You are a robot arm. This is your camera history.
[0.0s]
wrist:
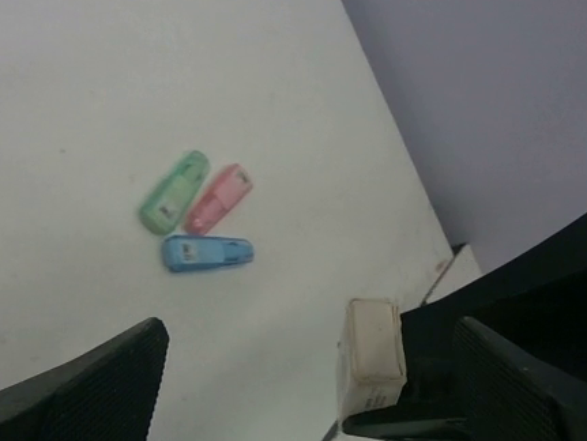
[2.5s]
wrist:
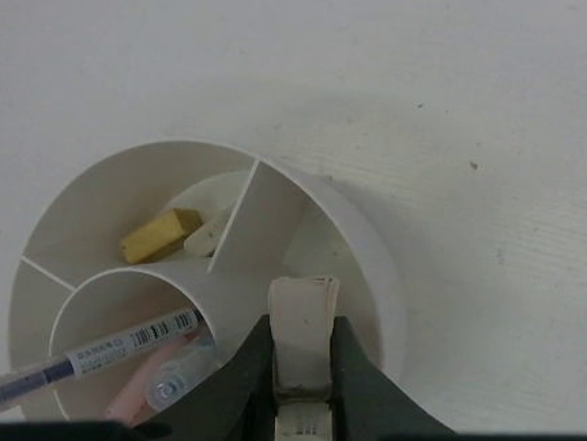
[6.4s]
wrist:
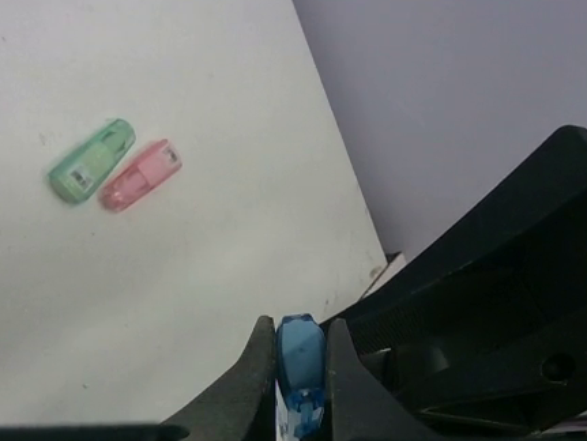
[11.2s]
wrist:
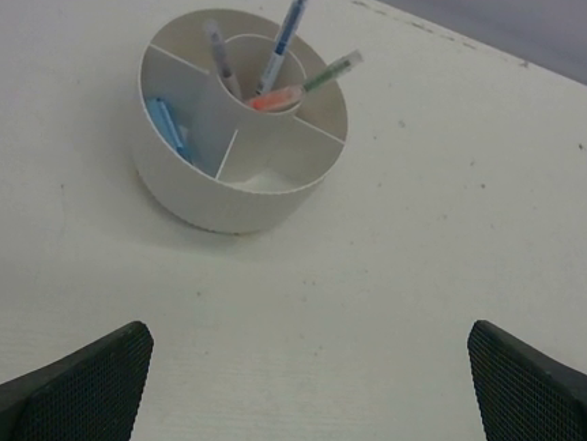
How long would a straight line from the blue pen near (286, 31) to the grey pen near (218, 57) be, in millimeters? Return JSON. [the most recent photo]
{"result_mm": 52}
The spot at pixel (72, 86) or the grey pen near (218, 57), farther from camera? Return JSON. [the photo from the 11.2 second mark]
{"result": "spot at pixel (72, 86)"}
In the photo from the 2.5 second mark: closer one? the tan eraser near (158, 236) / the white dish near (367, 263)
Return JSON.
{"result": "white dish"}
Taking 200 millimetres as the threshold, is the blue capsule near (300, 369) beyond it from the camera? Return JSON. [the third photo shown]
{"result": false}
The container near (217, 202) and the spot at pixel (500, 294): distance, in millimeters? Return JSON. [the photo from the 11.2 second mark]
{"result_mm": 302}
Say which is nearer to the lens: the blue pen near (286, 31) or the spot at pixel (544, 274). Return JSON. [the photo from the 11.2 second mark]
{"result": "blue pen near (286, 31)"}
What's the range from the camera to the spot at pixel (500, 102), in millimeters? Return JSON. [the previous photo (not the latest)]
{"result_mm": 687}
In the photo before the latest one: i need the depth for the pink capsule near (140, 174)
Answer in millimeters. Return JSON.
{"result_mm": 404}
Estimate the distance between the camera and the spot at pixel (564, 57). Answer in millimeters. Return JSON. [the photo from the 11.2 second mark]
{"result_mm": 705}
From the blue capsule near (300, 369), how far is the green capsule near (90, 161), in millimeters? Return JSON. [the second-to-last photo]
{"result_mm": 278}
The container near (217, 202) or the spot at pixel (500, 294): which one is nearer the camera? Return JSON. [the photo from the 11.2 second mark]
{"result": "container near (217, 202)"}
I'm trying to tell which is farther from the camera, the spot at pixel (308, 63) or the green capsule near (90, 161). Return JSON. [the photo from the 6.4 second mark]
{"result": "spot at pixel (308, 63)"}
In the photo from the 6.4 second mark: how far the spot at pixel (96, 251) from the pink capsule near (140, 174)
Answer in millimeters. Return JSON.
{"result_mm": 69}
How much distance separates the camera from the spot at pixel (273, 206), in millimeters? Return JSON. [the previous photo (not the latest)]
{"result_mm": 560}
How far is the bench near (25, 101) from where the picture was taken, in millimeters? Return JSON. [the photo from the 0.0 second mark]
{"result_mm": 353}
